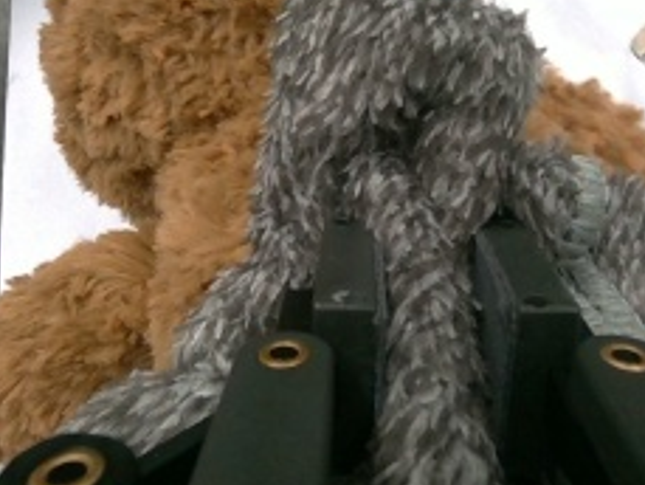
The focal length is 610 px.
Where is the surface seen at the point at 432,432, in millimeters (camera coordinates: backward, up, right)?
(-72, -22, 13)

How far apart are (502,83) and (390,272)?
0.04m

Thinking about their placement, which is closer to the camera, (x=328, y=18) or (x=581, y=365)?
(x=581, y=365)

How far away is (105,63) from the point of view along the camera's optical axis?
0.17 metres

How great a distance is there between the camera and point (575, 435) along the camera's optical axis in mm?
67

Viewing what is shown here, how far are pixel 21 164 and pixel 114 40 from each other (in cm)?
13.5

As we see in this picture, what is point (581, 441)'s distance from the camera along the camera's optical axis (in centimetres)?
6.6

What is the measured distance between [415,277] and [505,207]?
23mm

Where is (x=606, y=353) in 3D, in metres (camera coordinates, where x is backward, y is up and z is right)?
(-0.068, -0.013, 0.032)

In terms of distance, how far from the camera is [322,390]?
6.4 centimetres

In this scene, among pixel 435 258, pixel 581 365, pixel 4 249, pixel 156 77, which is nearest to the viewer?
pixel 581 365

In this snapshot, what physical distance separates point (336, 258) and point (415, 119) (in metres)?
0.03

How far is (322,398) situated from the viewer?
0.06m

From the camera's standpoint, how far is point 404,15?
3.59 inches

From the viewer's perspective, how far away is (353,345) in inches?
2.92

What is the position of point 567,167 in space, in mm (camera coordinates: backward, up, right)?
(-101, 13, 42)

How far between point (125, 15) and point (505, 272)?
132 mm

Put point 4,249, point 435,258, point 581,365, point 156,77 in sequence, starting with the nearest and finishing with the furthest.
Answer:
point 581,365
point 435,258
point 156,77
point 4,249

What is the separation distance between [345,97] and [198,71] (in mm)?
83

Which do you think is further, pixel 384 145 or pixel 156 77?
pixel 156 77

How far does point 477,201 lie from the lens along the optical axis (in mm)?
93

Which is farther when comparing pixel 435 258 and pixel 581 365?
pixel 435 258

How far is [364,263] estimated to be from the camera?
8.3 centimetres
